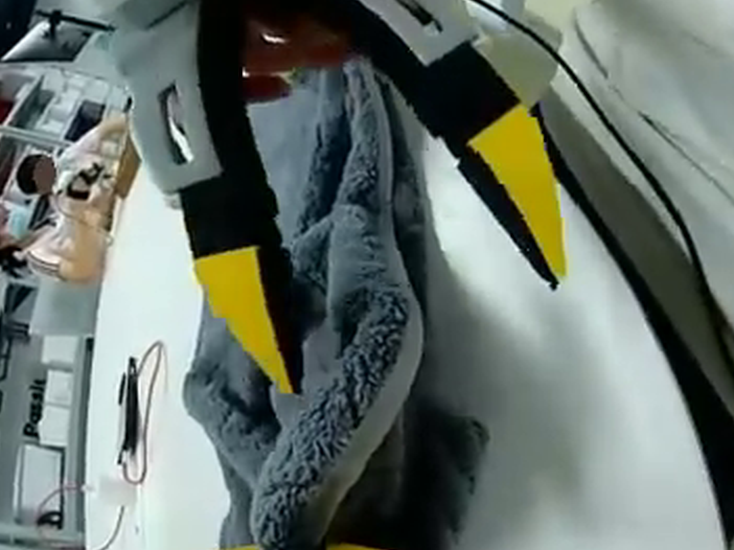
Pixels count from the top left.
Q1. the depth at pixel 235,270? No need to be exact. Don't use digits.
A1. thirteen centimetres

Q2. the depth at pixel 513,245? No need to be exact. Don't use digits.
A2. eighteen centimetres

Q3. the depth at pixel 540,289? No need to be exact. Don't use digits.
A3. seventeen centimetres

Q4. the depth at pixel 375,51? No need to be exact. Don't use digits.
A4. thirteen centimetres

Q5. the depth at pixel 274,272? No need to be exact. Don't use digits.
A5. thirteen centimetres

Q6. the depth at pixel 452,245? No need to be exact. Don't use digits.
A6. twenty-one centimetres

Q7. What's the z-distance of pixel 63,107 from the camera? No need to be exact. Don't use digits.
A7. three hundred seven centimetres

